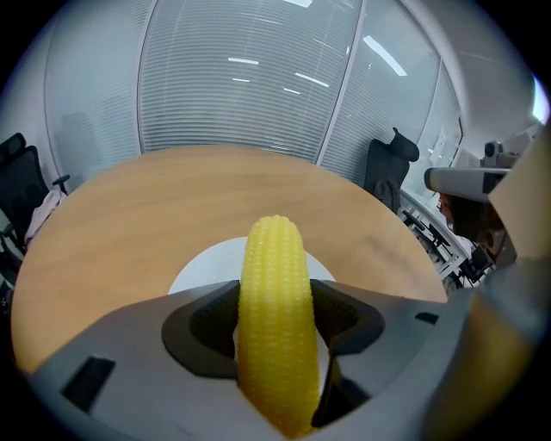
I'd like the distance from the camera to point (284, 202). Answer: 237 millimeters.
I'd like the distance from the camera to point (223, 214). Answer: 175 millimeters.
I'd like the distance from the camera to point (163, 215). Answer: 145 millimeters.
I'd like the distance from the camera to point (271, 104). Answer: 524 millimeters.
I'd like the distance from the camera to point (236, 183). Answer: 263 millimeters.
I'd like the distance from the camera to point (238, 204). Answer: 203 millimeters.
